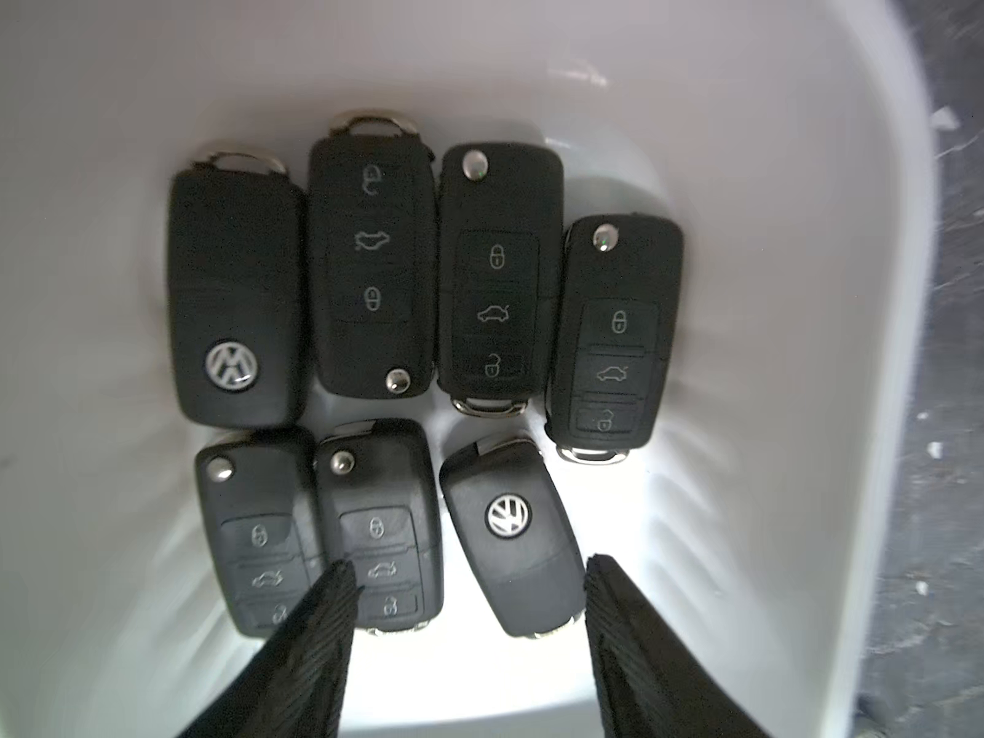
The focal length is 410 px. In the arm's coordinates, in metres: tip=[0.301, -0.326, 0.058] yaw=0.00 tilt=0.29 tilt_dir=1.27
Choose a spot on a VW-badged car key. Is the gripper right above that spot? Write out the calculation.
VW-badged car key: pixel (510, 543)
Where the gripper would land: (463, 522)
Offset right in the image ≈ 0.014 m
Offset up in the image ≈ -0.008 m
Image right, in the arm's axes = (cos(yaw), sin(yaw)) = (cos(0.00), sin(0.00)) = (1.000, 0.000)
Image up, in the arm's axes = (-sin(yaw), cos(yaw)) = (0.000, 1.000)
Move = offset right × image right + offset up × image up = 0.014 × (1.000, 0.000) + (-0.008) × (0.000, 1.000) = (0.014, -0.008) m
New position = tip + move = (0.301, -0.326) + (0.014, -0.008) = (0.315, -0.334) m
Distance to move = √(0.014² + (-0.008)²) = 0.016 m
Lined up (within 0.02 m)? 0.016 < 0.02, so yes
